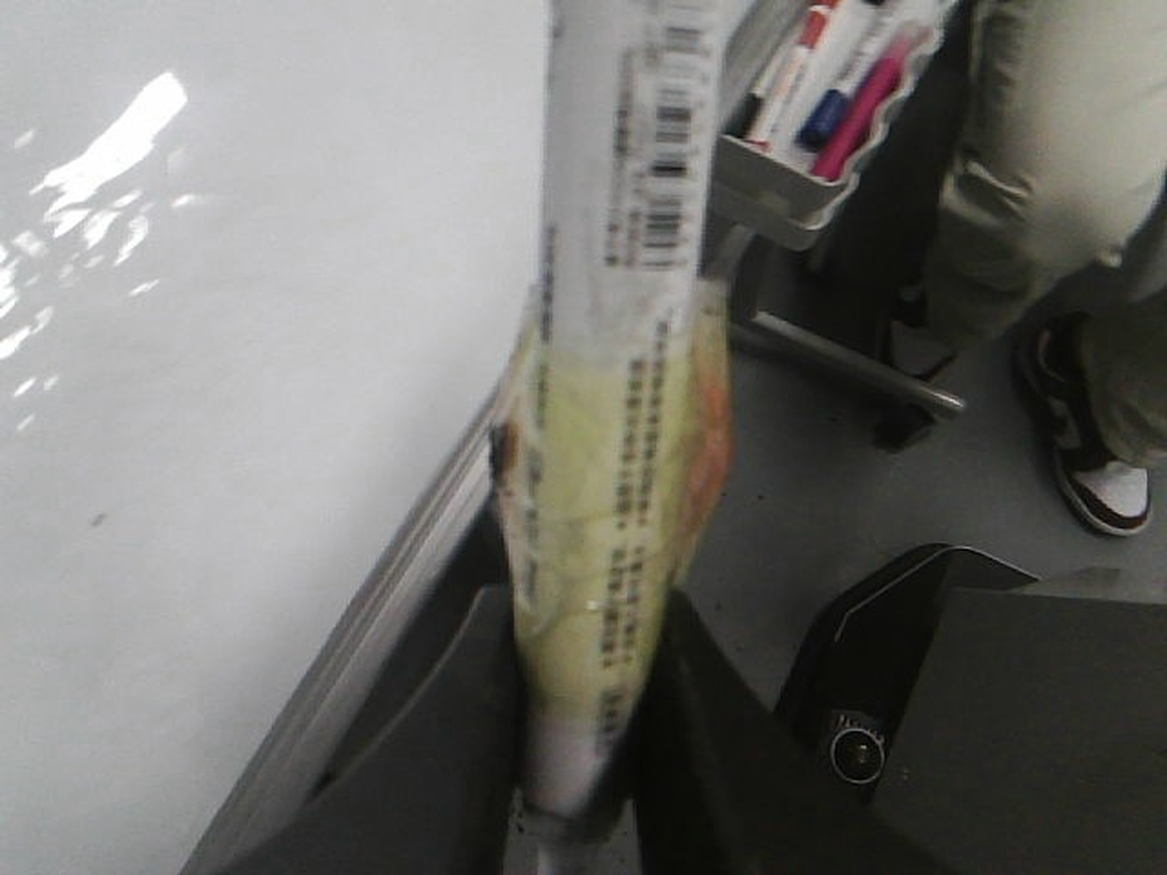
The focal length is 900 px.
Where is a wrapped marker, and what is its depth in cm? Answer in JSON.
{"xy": [620, 367], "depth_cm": 7.9}
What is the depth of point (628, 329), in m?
0.078
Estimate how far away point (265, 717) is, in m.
0.236
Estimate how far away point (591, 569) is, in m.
0.087
